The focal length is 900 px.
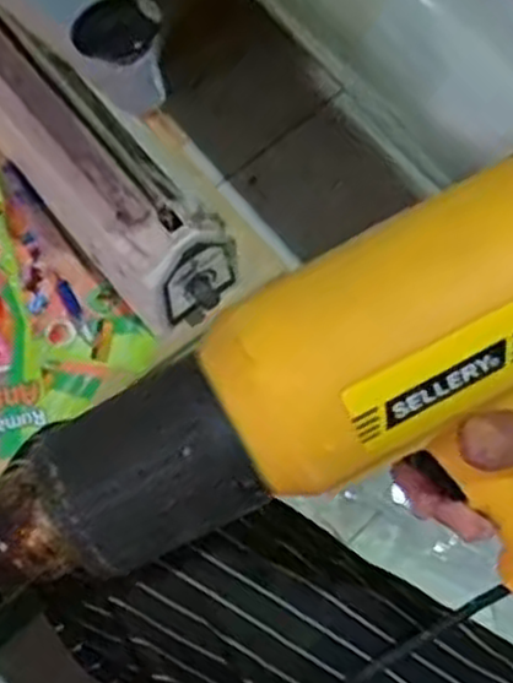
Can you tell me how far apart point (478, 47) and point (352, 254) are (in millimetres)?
494

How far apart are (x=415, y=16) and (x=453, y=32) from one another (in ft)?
0.12

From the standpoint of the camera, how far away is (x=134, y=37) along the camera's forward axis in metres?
0.47

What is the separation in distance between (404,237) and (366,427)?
2.62 inches

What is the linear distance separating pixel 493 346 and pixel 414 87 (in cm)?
52.0

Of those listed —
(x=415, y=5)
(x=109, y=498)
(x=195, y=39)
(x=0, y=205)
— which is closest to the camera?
(x=109, y=498)

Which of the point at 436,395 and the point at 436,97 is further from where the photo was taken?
the point at 436,97

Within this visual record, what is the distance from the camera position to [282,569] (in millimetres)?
498

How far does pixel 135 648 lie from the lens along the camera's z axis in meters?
0.51

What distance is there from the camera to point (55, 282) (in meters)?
0.66

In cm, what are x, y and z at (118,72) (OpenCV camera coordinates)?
(-7.1, -13.6, 48.0)

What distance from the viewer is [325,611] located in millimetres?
489

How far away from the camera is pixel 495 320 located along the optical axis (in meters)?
0.28

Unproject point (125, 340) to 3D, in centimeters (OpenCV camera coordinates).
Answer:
(-9.3, 0.0, 64.5)

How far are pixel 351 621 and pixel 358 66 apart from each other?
485 mm

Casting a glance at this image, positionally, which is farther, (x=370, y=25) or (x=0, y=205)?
(x=370, y=25)

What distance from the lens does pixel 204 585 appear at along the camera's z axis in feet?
1.61

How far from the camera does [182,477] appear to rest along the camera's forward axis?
0.916ft

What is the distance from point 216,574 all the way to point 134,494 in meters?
0.23

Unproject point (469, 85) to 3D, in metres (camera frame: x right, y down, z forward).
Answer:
(0.166, -0.197, 0.737)

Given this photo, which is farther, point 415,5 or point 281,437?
point 415,5

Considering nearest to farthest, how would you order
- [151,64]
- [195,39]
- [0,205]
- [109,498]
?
[109,498] → [151,64] → [0,205] → [195,39]

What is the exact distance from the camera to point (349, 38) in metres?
0.78
